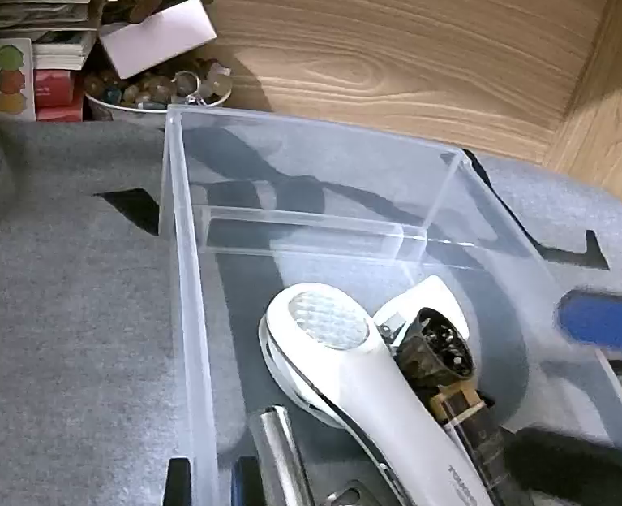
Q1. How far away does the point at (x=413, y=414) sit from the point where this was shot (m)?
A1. 0.178 metres

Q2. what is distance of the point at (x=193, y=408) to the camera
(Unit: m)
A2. 0.109 metres

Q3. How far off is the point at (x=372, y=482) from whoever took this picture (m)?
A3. 0.180 metres

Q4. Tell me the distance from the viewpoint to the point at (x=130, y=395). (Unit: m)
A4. 0.183 metres

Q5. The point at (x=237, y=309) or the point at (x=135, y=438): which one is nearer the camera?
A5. the point at (x=135, y=438)

